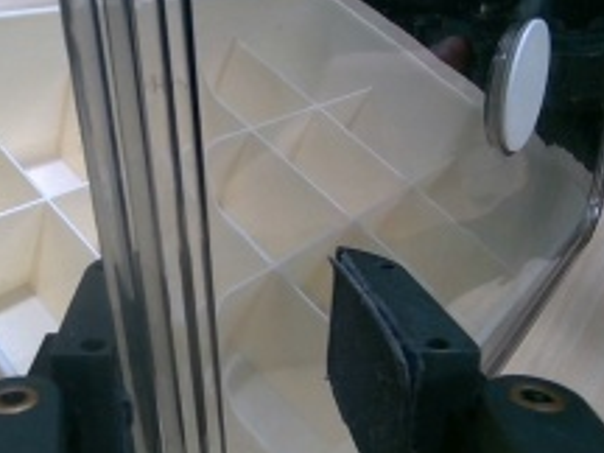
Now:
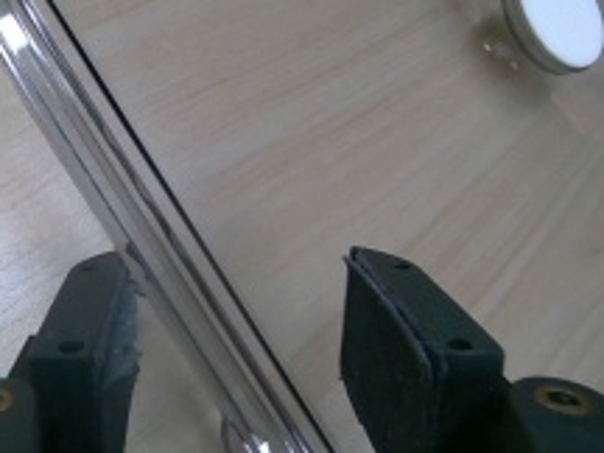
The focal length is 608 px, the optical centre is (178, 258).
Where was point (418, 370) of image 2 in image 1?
on the gripper
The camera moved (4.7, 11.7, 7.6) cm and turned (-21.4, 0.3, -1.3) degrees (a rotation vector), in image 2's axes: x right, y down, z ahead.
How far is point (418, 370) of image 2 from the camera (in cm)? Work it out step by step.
Match in image 1: it moves with the camera, so can't triangulate
Depth by eye ≈ 7.3 cm
